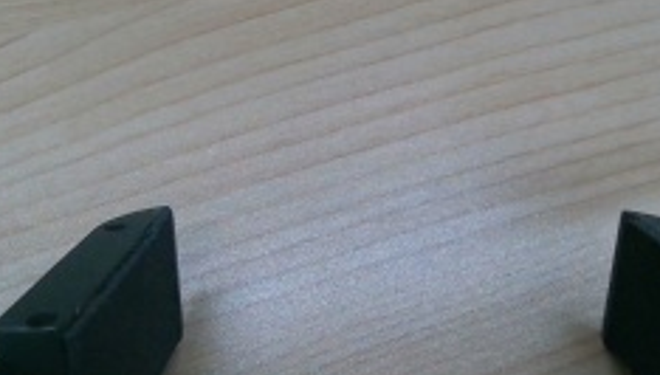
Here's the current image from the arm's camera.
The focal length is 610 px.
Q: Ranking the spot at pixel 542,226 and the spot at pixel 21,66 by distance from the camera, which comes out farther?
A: the spot at pixel 21,66
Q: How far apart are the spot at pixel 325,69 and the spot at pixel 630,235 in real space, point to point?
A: 7.2 centimeters
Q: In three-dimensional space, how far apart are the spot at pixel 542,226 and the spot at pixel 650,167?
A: 2.7 centimeters
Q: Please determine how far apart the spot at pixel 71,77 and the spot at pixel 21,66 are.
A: 1.2 centimeters
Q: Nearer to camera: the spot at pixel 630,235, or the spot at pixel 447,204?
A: the spot at pixel 630,235
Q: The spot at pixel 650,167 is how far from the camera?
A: 12.0 centimeters
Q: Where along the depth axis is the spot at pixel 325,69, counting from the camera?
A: 13.4 centimeters
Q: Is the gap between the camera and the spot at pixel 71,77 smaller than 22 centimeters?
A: yes
